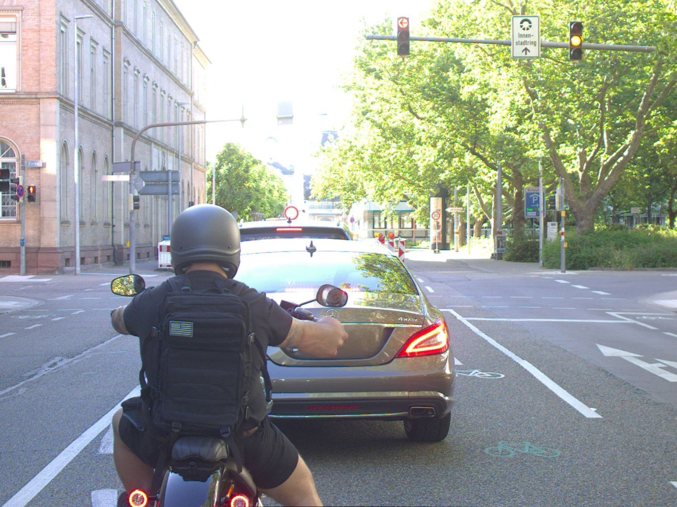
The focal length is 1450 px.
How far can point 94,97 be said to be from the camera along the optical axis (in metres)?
53.9

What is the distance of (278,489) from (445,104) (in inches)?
2599

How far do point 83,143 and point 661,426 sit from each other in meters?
41.7

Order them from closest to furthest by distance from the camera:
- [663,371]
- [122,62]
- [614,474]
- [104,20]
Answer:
[614,474] → [663,371] → [104,20] → [122,62]

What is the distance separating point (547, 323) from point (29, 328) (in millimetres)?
8363

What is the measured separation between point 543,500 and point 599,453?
1.80m

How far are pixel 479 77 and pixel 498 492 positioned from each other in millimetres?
52826

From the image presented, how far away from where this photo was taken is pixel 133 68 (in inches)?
2390

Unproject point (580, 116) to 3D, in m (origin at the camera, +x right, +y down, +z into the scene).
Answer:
(9.67, -5.44, 57.85)

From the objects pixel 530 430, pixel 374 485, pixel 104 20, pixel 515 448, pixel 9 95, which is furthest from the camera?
pixel 104 20

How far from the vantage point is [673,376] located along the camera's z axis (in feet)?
50.8

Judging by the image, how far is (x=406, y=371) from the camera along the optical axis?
9152 millimetres

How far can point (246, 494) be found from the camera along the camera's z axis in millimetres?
4838

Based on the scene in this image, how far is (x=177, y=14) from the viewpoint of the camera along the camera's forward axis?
248ft

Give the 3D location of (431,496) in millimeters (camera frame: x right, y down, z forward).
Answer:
(542, 1407, 8432)

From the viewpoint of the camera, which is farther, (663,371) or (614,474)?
(663,371)

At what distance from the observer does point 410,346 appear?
365 inches

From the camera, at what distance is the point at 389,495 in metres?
8.35

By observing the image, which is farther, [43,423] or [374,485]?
[43,423]

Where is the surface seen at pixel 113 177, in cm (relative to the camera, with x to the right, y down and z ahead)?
(-892, -301, 5743)

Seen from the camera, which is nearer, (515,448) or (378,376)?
(378,376)

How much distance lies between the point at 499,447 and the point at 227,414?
5520 mm

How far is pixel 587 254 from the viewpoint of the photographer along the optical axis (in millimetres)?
55174
